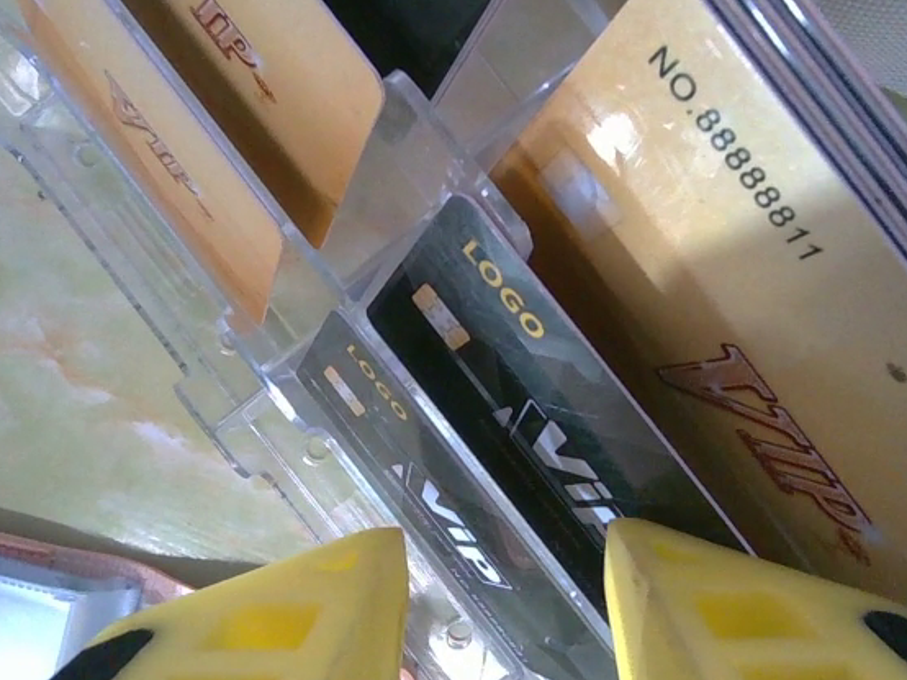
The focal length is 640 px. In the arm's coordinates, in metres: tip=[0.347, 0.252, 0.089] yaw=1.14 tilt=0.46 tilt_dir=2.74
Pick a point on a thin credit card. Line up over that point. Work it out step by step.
Thin credit card: at (509, 371)
Spot straight below the gripper: (506, 530)
Error right in the picture ≈ 0.001 m
Error up in the picture ≈ 0.027 m
Picture right, in the arm's axes = (cos(yaw), sin(yaw)) = (cos(1.14), sin(1.14)) = (0.418, 0.909)
Picture up, in the arm's axes = (-sin(yaw), cos(yaw)) = (-0.909, 0.418)
Move = error right × picture right + error up × picture up = 0.001 × (0.418, 0.909) + 0.027 × (-0.909, 0.418) = (-0.024, 0.012) m
Goal = tip + move = (0.347, 0.252) + (-0.024, 0.012) = (0.323, 0.264) m
Distance to move = √((-0.024)² + 0.012²) = 0.027 m
Lined up before the move (within 0.02 m)? 0.027 ≥ 0.02, so no
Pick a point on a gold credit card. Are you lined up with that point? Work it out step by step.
Gold credit card: at (706, 244)
Spot straight below the gripper: (506, 530)
Error right in the picture ≈ 0.023 m
Error up in the picture ≈ 0.041 m
Picture right, in the arm's axes = (cos(yaw), sin(yaw)) = (cos(1.14), sin(1.14)) = (0.418, 0.909)
Picture up, in the arm's axes = (-sin(yaw), cos(yaw)) = (-0.909, 0.418)
Move = error right × picture right + error up × picture up = 0.023 × (0.418, 0.909) + 0.041 × (-0.909, 0.418) = (-0.028, 0.038) m
Goal = tip + move = (0.347, 0.252) + (-0.028, 0.038) = (0.319, 0.290) m
Distance to move = √((-0.028)² + 0.038²) = 0.047 m
Lined up (within 0.02 m)? 0.047 ≥ 0.02, so no
